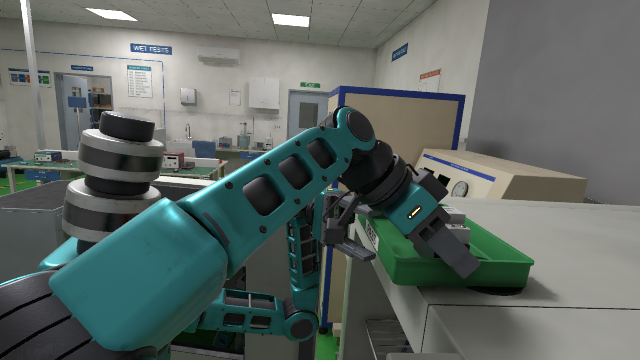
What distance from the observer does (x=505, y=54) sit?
2.33 m

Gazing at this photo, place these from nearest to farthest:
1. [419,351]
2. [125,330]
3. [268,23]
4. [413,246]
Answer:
[125,330] < [419,351] < [413,246] < [268,23]

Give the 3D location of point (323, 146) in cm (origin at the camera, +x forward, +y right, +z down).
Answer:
(30.2, 0.3, -3.2)

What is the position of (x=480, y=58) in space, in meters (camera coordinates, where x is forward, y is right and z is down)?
(2.653, 1.360, -1.029)

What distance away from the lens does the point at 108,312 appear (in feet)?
0.51

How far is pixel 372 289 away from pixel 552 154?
1639 mm

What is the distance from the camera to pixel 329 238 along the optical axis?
385 mm

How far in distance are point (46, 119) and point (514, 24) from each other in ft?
26.64

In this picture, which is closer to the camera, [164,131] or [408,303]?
[408,303]

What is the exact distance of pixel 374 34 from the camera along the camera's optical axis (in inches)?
212.40

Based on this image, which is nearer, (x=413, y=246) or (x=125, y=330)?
(x=125, y=330)

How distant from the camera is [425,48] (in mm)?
3949

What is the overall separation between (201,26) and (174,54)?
1040 millimetres

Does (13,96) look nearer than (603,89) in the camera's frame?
No

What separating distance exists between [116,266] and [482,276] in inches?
15.74

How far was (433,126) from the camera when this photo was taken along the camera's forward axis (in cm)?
199.7

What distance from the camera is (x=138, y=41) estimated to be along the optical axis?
6.19m

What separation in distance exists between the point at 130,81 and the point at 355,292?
280.20 inches

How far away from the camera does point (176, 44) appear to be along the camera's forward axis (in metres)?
6.25

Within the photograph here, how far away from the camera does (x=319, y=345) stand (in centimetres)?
220.2

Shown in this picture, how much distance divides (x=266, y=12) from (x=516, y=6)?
3426mm

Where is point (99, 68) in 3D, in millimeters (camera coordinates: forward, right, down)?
(6254, -4404, -2227)

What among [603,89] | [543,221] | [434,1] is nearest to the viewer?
[543,221]
